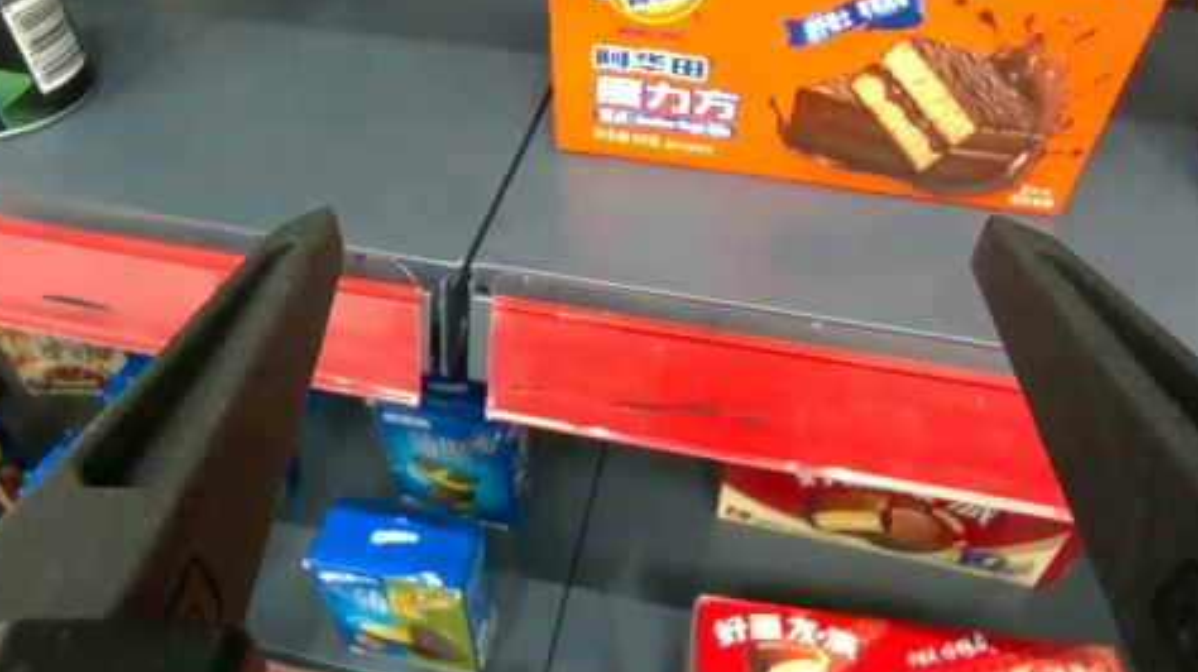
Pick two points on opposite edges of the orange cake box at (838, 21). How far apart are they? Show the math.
Real size ≈ 16.5 cm
Edge pixels: (553, 1), (1143, 43)
Apparent size = √((1143 − 553)² + (43 − 1)²) = 591 px
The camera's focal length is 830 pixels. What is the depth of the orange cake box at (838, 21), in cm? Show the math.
Depth = focal length × real size / apparent size = 830 × 16.5 / 591 = 23.2 cm
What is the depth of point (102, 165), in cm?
29.0
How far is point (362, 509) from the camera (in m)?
0.482
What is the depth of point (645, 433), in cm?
24.8
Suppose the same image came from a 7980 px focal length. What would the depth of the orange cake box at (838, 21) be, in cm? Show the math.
Depth = focal length × real size / apparent size = 7980 × 16.5 / 591 = 222.8 cm
